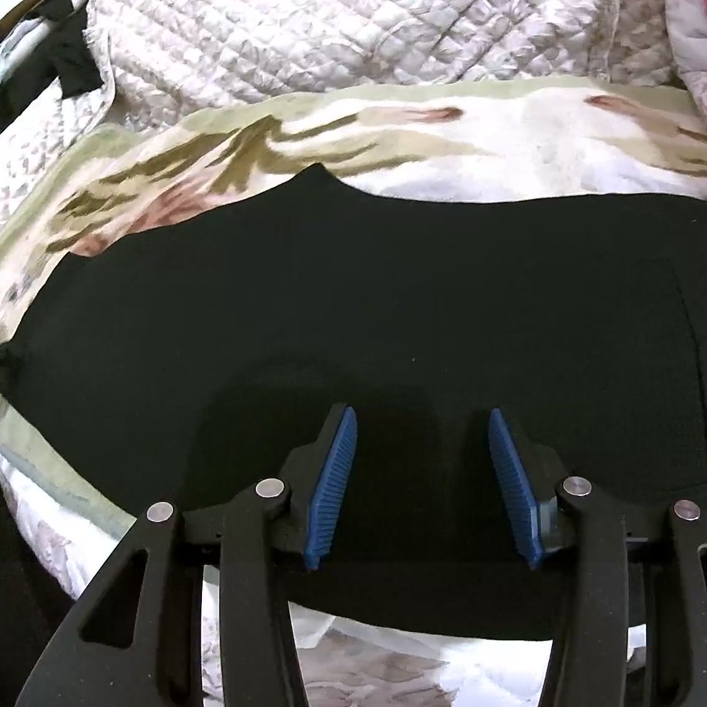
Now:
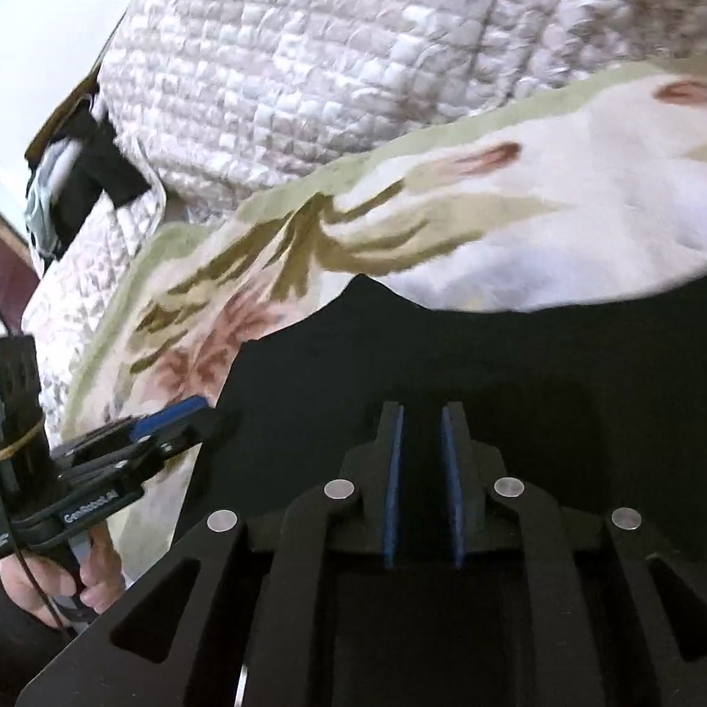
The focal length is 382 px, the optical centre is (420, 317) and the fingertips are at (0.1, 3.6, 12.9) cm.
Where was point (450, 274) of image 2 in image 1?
[390, 181]
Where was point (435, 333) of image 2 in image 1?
[380, 208]
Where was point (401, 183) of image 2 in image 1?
[354, 117]
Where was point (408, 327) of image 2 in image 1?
[353, 206]
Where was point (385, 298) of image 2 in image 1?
[337, 183]
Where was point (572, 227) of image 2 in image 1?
[497, 167]
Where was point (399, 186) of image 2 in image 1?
[351, 118]
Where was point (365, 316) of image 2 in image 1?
[315, 195]
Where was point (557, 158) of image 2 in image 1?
[492, 124]
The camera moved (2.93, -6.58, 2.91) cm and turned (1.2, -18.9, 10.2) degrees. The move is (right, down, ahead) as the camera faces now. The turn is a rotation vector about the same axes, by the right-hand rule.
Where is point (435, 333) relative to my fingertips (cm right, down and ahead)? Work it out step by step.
Match in image 1: (380, 208)
Lens distortion: small
With the camera's turn undone = (380, 208) rotated by (-1.2, 18.9, -10.2) degrees = (488, 213)
Parallax in y = 213 - 333 = -120 px
Pixels from centre = 213 - 317 = -104 px
Depth = (focal length · move down - pixels from centre · move ahead) / parallax = (382 · (-6.58) - (-104) · 2.91) / (-120) = (-2513.56 - (-302.64)) / (-120) = -2210.92 / (-120) = 18.4 cm
Right of the camera = (x - centre x) · depth / focal length = (435 - 420) · 18.4 / 382 = 0.7 cm
Down from the camera = (y - centre y) · depth / focal length = (333 - 317) · 18.4 / 382 = 0.8 cm
Offset = (right, down, depth) - fingertips = (0.7, 0.8, 18.4) - (0.1, 3.6, 12.9) = (0.6, -2.8, 5.5) cm
Would closing now pinch that exact spot? no
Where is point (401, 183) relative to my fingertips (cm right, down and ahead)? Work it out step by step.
Match in image 1: (354, 117)
Lens distortion: too large to triangulate
Estimated depth ≈ 29.9 cm
Right of the camera ≈ -1.6 cm
Down from the camera ≈ -11.0 cm
Offset = (right, down, depth) - fingertips = (-1.6, -11.0, 29.9) - (0.1, 3.6, 12.9) = (-1.7, -14.6, 17.0) cm
Would closing now pinch that exact spot? no
